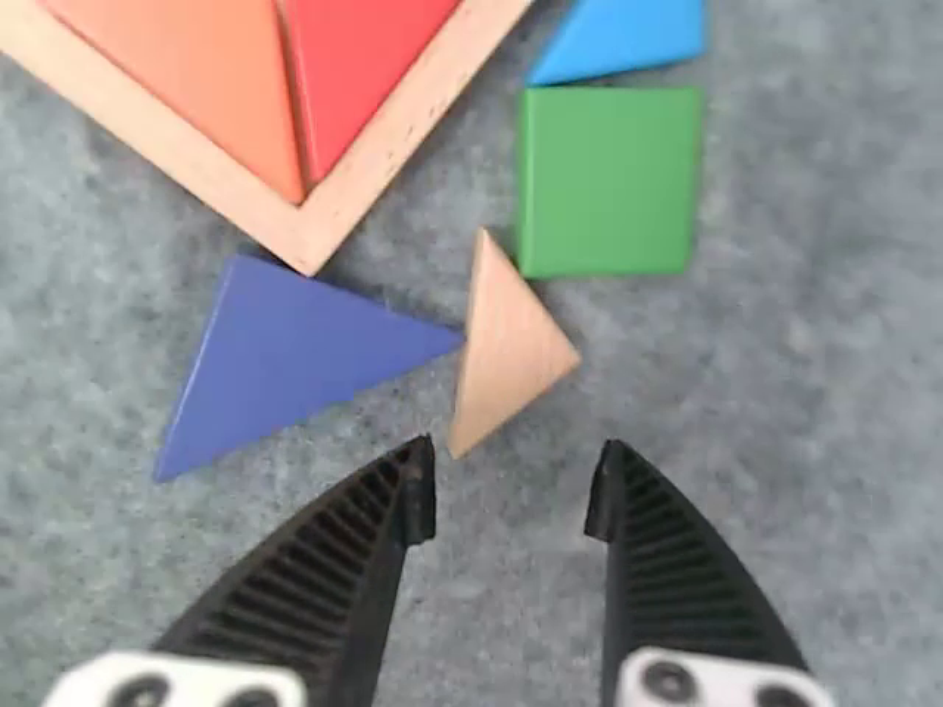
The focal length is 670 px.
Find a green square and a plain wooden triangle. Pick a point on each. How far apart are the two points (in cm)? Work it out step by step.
Green square: pixel (609, 180), depth ≈ 13.3 cm
Plain wooden triangle: pixel (501, 345), depth ≈ 14.1 cm
Offset across the image ≈ 3.9 cm
Depth offset = 14.1 − 13.3 = 0.8 cm
Distance = √(offset across the image² + depth offset²) = √(3.9² + 0.8²) = 4.0 cm
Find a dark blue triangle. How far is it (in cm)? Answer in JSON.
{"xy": [296, 361], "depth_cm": 13.3}
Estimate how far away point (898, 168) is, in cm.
15.3
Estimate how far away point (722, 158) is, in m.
0.145
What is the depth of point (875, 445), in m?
0.174
